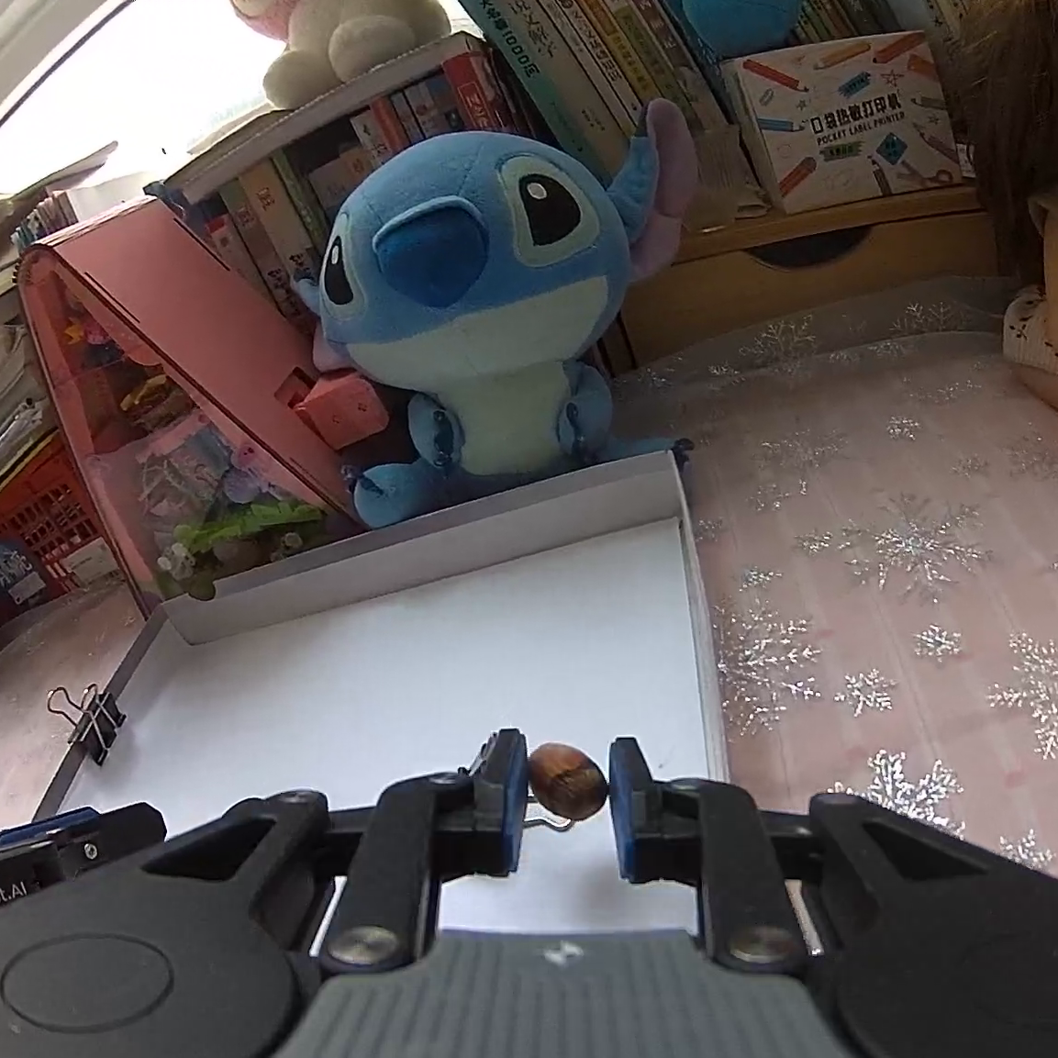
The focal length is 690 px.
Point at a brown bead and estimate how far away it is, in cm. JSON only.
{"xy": [566, 780], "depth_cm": 13.0}
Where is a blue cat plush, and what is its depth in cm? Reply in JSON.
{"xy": [480, 259], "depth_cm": 24.4}
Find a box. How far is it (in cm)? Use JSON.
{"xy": [841, 122], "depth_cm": 28.5}
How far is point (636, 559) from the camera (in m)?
0.276
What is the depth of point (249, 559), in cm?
35.1
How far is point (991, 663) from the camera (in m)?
0.183
